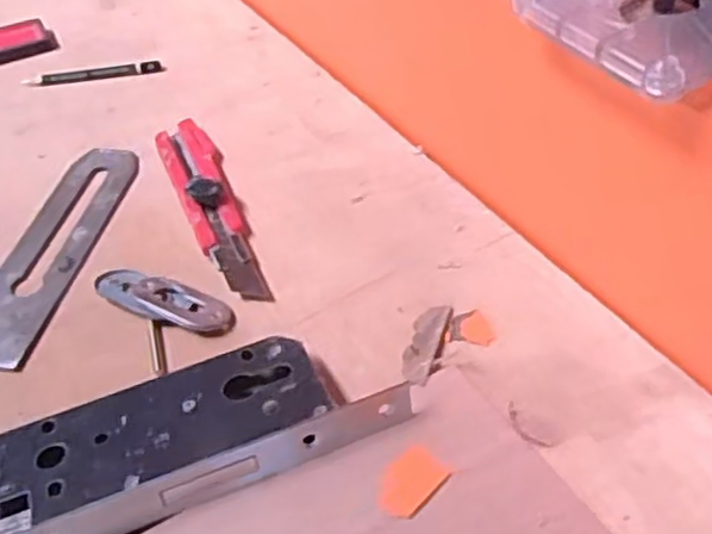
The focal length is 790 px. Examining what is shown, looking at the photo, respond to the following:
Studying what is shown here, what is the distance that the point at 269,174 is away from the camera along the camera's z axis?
1.647 ft

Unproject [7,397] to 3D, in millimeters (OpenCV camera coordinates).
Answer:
(-169, 63, 388)

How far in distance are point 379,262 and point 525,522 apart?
0.559 ft

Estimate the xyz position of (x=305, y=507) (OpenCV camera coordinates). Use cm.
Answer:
(-2.1, 9.9, 32.9)

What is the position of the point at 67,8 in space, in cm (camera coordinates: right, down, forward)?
(-25.3, -22.6, 69.8)

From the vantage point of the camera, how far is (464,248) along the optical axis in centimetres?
44.5

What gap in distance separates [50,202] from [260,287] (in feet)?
0.528

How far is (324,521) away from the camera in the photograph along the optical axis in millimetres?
323

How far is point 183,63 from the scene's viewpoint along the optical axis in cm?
61.7

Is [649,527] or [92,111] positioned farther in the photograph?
[92,111]

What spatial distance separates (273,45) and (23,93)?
192 millimetres

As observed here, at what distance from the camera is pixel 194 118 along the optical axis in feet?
1.833

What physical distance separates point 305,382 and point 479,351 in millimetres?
89

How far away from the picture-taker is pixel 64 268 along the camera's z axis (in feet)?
1.472

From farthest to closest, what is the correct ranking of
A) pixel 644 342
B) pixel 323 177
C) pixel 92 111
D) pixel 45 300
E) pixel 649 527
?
pixel 92 111 → pixel 323 177 → pixel 45 300 → pixel 644 342 → pixel 649 527

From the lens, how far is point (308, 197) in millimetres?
484

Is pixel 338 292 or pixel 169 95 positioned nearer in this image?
pixel 338 292

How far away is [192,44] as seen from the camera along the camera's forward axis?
0.639m

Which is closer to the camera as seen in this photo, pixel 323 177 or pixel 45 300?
pixel 45 300

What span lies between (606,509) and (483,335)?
105 mm

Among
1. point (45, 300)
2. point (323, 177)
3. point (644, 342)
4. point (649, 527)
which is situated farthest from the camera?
point (323, 177)

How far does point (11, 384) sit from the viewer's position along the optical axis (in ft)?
1.287

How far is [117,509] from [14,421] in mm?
92
